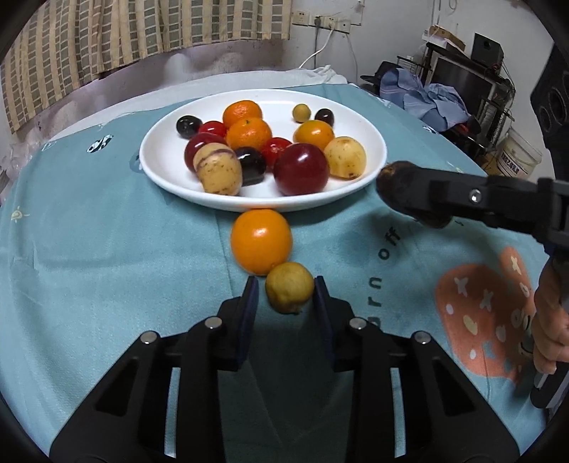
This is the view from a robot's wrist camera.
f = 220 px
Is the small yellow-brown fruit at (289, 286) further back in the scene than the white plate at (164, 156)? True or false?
false
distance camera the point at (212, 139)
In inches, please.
around 6.3 inches
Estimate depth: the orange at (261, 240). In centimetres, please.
around 11.6 centimetres
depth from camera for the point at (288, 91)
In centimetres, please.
around 28.5 centimetres
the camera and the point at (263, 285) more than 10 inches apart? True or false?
false
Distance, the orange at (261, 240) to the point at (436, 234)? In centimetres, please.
around 15.1 centimetres
